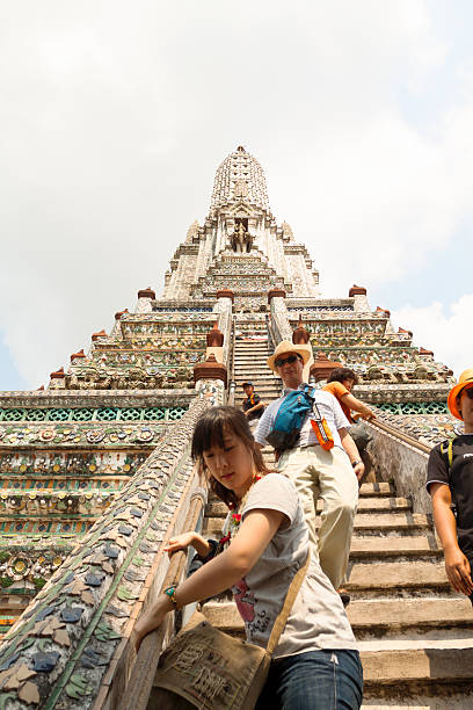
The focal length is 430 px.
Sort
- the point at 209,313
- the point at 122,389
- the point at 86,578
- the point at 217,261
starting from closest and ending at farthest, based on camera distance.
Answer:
1. the point at 86,578
2. the point at 122,389
3. the point at 209,313
4. the point at 217,261

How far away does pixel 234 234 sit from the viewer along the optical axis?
90.0 feet

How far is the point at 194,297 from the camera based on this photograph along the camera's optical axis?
65.1ft

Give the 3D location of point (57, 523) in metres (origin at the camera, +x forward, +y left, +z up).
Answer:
(4.72, 1.94, -1.83)

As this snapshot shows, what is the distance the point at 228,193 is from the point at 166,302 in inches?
809

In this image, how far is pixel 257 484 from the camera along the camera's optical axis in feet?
5.08

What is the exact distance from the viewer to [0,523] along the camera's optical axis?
4691mm

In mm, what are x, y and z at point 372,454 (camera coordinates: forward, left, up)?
(5941, -1862, -1355)

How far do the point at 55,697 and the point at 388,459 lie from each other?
4.68 meters

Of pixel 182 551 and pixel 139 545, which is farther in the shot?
pixel 139 545

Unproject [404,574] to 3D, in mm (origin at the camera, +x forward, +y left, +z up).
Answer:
(3473, -1339, -1755)

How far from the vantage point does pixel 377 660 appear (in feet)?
8.49

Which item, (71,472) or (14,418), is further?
(14,418)

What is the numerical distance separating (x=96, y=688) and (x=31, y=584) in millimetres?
3067

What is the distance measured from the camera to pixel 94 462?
18.2ft

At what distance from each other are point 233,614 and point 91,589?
154cm

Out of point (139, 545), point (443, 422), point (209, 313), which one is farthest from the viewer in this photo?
point (209, 313)

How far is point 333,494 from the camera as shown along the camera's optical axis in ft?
9.26

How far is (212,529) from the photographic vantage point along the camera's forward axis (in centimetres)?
401

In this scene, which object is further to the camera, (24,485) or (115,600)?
(24,485)

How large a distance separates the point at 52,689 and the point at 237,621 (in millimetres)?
1870

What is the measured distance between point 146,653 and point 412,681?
78.7 inches

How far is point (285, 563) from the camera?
1484mm
